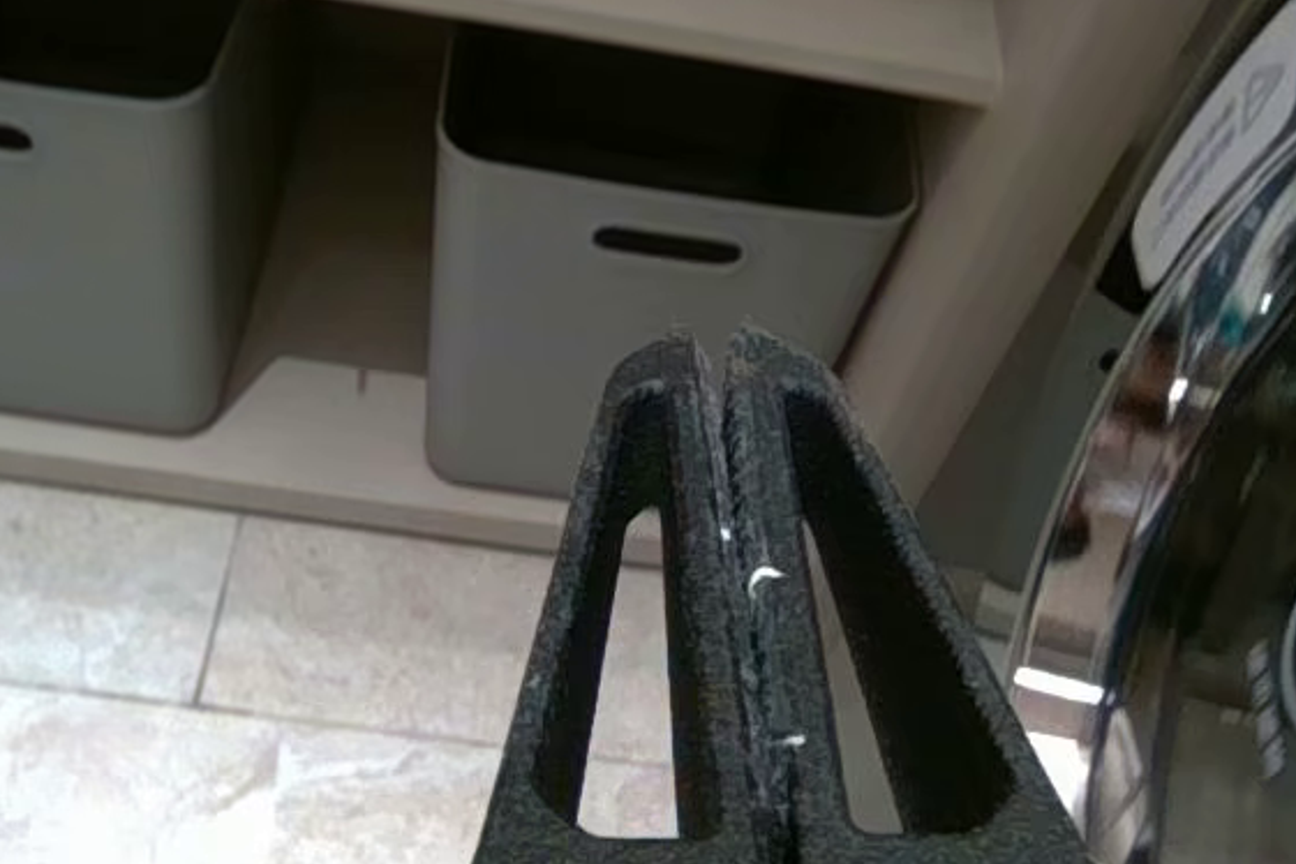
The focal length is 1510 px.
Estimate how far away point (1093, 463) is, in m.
0.525
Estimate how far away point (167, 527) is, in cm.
99.9
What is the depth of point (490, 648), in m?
0.984
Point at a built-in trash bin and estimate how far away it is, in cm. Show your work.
Location: (664, 202)
Endpoints: (435, 250), (861, 309)
Span in pixels = √((861 - 435)² + (309 - 250)²) = 430 px
Physical span ≈ 23.7 cm
Distance from the camera = focal length · physical span / span in pixels = 1510 · 23.7 / 430 = 83.2 cm
